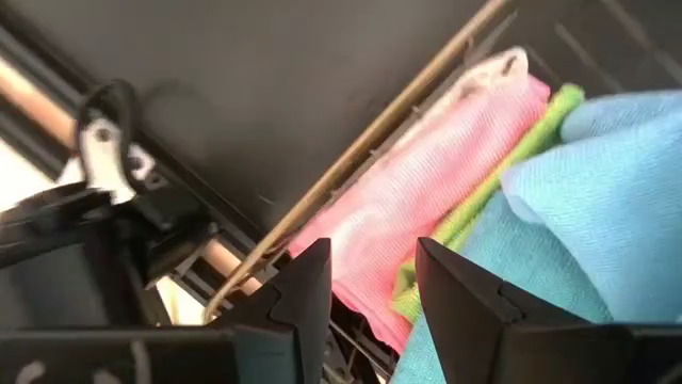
[request] What's the depth to the cloth at pixel (598, 188)?
[reply] 5.4 inches
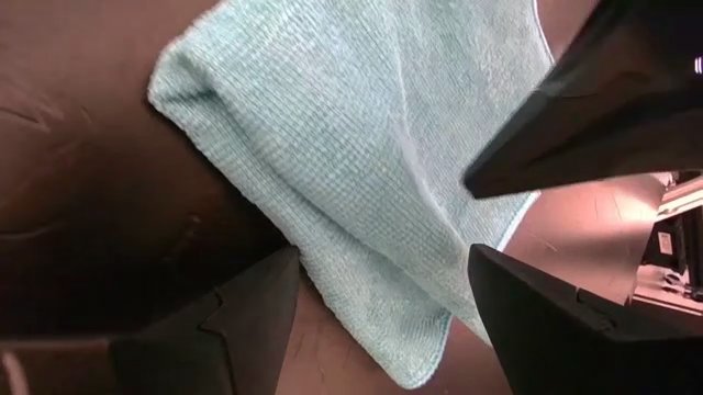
[request] What's the depth to the light blue towel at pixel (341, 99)?
[reply] 4.0 inches
